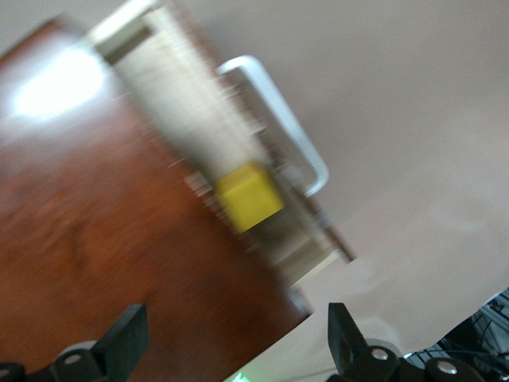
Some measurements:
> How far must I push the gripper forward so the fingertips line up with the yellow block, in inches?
about 6.2 inches
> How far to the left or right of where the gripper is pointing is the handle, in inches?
right 0.2 inches
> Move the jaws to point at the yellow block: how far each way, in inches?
right 0.1 inches, then up 1.8 inches
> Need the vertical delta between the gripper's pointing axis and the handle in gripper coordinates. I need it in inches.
up 6.7 inches
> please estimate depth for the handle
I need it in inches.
about 11.6 inches
